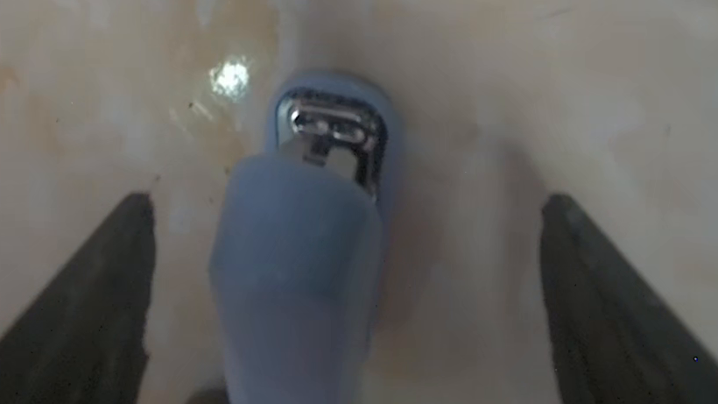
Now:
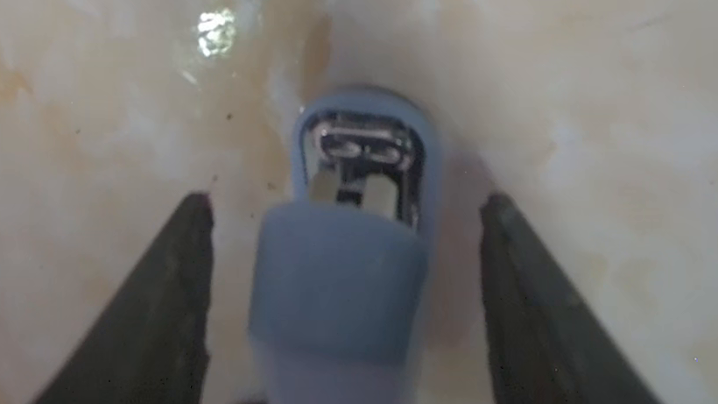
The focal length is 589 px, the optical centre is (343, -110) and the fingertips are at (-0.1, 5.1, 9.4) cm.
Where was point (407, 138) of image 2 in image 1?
[373, 120]
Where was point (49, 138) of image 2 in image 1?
[32, 127]
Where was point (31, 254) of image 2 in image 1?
[14, 241]
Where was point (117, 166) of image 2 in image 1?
[92, 153]
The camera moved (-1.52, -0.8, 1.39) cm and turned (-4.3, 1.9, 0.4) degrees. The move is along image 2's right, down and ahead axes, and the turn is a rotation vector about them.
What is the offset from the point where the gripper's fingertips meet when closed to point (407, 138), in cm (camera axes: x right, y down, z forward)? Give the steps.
Match in image 1: (373, 120)
Lens distortion: small
Without the rotation = (373, 120) rotated by (4.3, -1.9, -0.4) degrees = (354, 70)
Disparity in y = 70 - 138 = -68 px
Pixels from centre = 70 - (-110) = 180 px
Depth = (focal length · move down - pixels from centre · move ahead) / disparity = (589 · (-0.8) - 180 · 1.39) / (-68) = (-471.2 - 250.2) / (-68) = -721.4 / (-68) = 10.6 cm
Right of the camera ≈ 1.2 cm
Down from the camera ≈ 4.2 cm
Offset = (right, down, depth) - fingertips = (1.2, 4.2, 10.6) - (-0.1, 5.1, 9.4) = (1.3, -0.9, 1.2) cm
Between the fingers? maybe
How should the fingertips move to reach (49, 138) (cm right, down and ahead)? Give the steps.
Match in image 1: (32, 127)
Lens distortion: small
Without the rotation = (32, 127) rotated by (4.3, -1.9, -0.4) degrees = (17, 83)
Disparity in y = 83 - 138 = -55 px
Pixels from centre = 83 - (-110) = 193 px
Depth = (focal length · move down - pixels from centre · move ahead) / disparity = (589 · (-0.8) - 193 · 1.39) / (-55) = (-471.2 - 268.27) / (-55) = -739.47 / (-55) = 13.4 cm
Right of the camera ≈ -6.7 cm
Down from the camera ≈ 5.3 cm
Offset = (right, down, depth) - fingertips = (-6.7, 5.3, 13.4) - (-0.1, 5.1, 9.4) = (-6.6, 0.2, 4.0) cm
Between the fingers? no
